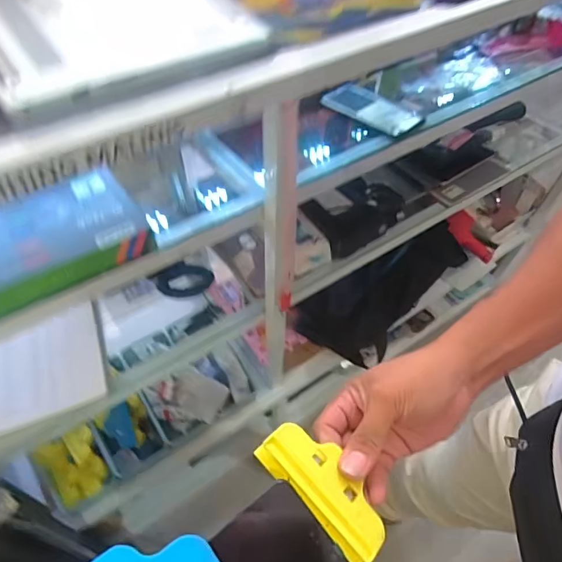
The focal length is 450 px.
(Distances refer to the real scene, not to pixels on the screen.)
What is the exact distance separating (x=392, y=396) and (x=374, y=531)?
90 millimetres

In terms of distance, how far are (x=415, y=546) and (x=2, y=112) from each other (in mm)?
1177

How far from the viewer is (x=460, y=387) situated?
34.5 cm

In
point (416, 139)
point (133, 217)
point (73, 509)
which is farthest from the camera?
point (73, 509)

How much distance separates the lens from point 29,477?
82.7cm

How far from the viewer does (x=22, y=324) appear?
48.2cm

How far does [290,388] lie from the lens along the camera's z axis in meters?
1.032

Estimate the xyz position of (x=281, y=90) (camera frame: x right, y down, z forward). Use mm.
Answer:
(2, -163, 399)

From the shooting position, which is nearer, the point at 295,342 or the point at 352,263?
the point at 352,263

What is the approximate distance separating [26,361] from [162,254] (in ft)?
1.004

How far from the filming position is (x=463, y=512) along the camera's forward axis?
2.137 ft

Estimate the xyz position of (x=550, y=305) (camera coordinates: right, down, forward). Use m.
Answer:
(0.216, 0.020, 0.350)

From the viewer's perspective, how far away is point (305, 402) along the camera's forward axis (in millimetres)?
1278

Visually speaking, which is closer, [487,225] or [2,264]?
[2,264]

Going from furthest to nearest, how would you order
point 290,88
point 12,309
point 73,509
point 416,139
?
point 73,509, point 416,139, point 12,309, point 290,88

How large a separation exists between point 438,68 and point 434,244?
1.416 ft

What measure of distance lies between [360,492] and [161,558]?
134 millimetres

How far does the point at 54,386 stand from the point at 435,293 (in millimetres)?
885

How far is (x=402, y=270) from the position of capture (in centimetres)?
108.4

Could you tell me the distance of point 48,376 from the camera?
2.195ft

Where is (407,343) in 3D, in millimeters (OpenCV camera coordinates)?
(392, 195, 1376)

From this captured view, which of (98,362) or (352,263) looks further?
(352,263)

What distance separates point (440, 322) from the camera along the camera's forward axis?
1.418 m
